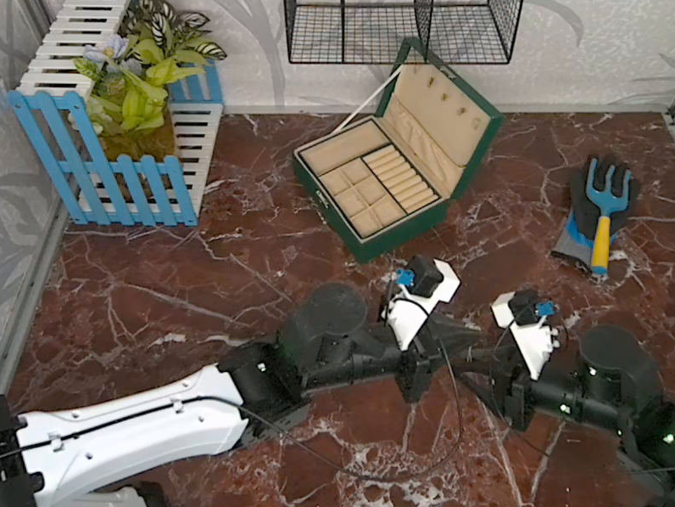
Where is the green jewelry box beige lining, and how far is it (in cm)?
(378, 180), 105.2 cm
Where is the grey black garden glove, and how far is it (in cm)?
(574, 247), 103.0 cm
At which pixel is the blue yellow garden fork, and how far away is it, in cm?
(607, 199), 107.4 cm
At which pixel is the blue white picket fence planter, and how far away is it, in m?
(52, 103), 0.864 m
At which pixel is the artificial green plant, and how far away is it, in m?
(128, 76), 0.899 m
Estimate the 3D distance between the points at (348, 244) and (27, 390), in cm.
50.8
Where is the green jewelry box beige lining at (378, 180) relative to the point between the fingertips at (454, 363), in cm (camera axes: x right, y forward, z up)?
-8.4, 28.3, 21.7
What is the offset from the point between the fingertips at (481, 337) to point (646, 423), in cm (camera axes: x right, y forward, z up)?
15.8, -5.2, -7.3
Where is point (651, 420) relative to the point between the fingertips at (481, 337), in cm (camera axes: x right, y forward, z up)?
16.6, -4.5, -7.3
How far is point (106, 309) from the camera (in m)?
0.96
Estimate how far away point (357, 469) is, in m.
0.82
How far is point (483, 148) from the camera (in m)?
0.97
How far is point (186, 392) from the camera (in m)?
0.54
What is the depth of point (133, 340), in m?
0.93
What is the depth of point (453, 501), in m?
0.79
